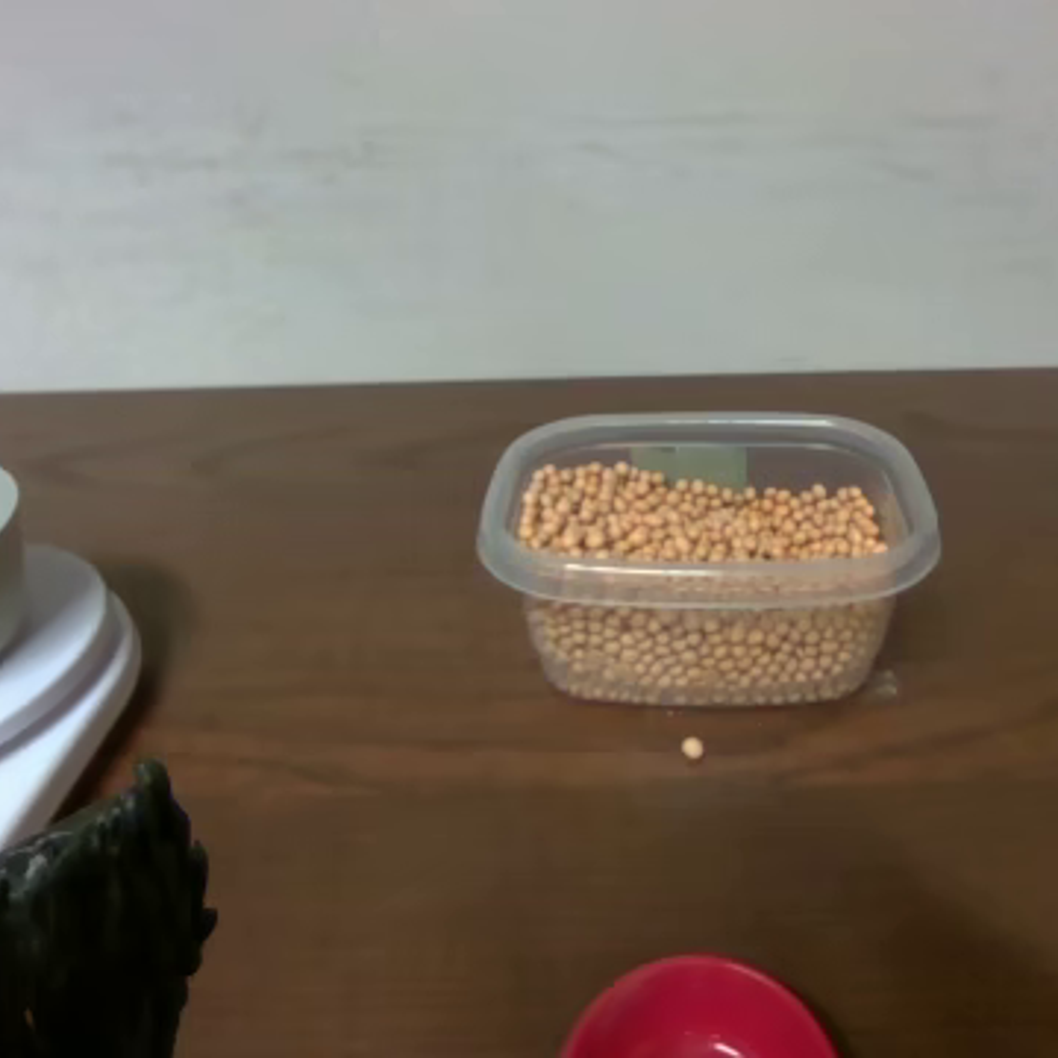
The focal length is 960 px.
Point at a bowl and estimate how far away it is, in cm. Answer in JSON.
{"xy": [697, 1009], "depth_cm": 22.4}
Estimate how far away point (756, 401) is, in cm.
58.7
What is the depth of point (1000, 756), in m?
0.328
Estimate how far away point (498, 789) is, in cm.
32.1
